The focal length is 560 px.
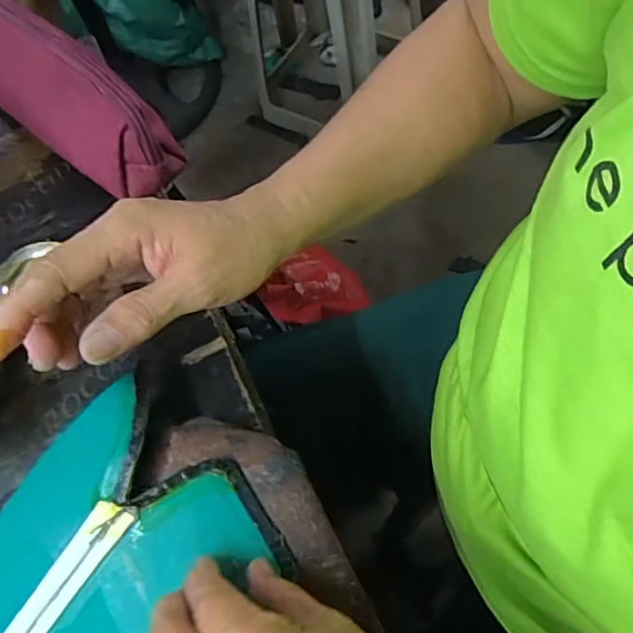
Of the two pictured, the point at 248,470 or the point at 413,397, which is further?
the point at 413,397

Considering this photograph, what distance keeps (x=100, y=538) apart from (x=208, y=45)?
4.924ft

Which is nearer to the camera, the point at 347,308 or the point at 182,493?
the point at 182,493

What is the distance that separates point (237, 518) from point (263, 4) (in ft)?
5.467

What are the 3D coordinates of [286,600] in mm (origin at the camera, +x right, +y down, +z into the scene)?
(-13, 126, 244)

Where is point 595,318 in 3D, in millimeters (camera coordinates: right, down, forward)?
(112, 1, 215)

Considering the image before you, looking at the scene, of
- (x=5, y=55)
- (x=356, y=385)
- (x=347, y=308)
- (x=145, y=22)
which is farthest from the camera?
(x=145, y=22)

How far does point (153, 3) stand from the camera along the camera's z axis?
1391 millimetres

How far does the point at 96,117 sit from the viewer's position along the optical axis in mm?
406

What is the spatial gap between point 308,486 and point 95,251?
0.159 m

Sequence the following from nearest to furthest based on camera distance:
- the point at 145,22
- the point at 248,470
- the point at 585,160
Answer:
1. the point at 585,160
2. the point at 248,470
3. the point at 145,22

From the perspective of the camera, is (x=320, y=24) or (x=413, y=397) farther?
(x=320, y=24)

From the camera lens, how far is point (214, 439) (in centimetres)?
32.3

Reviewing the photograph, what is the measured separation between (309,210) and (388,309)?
0.847 ft

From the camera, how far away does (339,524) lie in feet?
3.289

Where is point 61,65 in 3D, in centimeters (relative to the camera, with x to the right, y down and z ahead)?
(-17.2, -17.0, 41.1)

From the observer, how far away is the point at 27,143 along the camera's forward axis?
47.5 cm

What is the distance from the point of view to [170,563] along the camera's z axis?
0.945 ft

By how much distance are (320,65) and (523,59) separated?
134.1cm

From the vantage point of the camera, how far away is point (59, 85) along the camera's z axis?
419 millimetres

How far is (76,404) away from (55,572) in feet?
0.343

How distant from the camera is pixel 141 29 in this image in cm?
143.5

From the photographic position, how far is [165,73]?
1.527 metres
